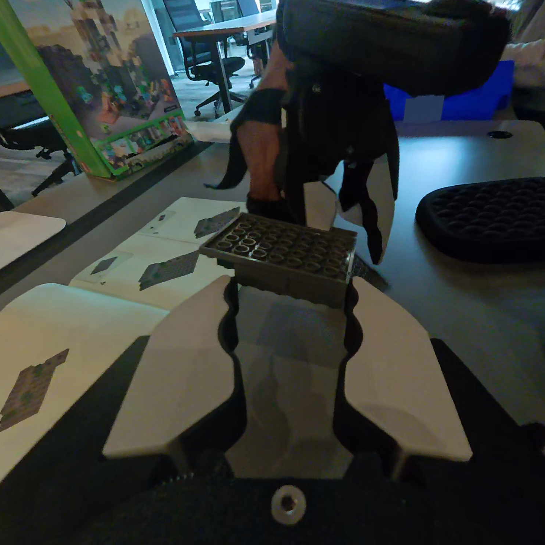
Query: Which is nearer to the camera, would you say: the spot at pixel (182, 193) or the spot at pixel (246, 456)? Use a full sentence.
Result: In this photo, of the spot at pixel (182, 193) and the spot at pixel (246, 456), the one closer to the camera is the spot at pixel (246, 456).
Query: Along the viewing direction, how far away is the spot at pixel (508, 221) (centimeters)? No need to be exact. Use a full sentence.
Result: The distance from the camera to the spot at pixel (508, 221) is 27 centimeters.
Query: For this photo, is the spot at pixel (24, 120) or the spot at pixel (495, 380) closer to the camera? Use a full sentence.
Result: Weighing the spot at pixel (24, 120) against the spot at pixel (495, 380) for camera distance, the nearer is the spot at pixel (495, 380).
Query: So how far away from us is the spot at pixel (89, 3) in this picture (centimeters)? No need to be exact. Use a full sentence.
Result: The spot at pixel (89, 3) sits 48 centimeters from the camera.
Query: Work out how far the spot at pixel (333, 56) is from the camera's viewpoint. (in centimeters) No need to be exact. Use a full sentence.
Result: The spot at pixel (333, 56) is at a depth of 16 centimeters.
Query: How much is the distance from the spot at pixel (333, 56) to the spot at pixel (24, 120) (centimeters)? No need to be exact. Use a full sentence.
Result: The spot at pixel (333, 56) and the spot at pixel (24, 120) sit about 192 centimeters from each other.
